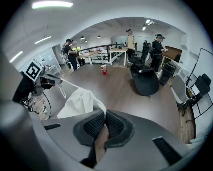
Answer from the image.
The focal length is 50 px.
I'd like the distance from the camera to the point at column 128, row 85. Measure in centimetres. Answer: It's about 34.5 cm away.
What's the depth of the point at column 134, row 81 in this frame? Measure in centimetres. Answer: About 30.8 cm.
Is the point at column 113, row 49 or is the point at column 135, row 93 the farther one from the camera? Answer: The point at column 113, row 49 lies farther out.
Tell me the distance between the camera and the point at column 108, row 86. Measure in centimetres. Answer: Roughly 36.3 cm from the viewpoint.
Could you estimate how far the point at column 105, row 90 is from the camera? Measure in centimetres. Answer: Looks like 34.2 cm.
